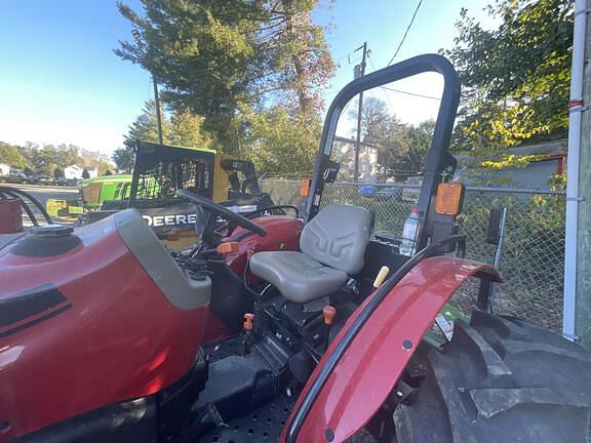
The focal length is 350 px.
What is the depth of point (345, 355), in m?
1.290
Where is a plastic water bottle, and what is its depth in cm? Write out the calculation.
Location: (410, 234)
Edges: (405, 254), (416, 208)
Span in pixels = sqrt((416 - 405)^2 + (254 - 208)^2) = 47 px
True span ≈ 22.0 cm
Depth = focal length * true span / span in pixels = 350 * 22.0 / 47 = 163.8 cm
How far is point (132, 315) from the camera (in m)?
1.259
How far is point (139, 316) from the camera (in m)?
1.267
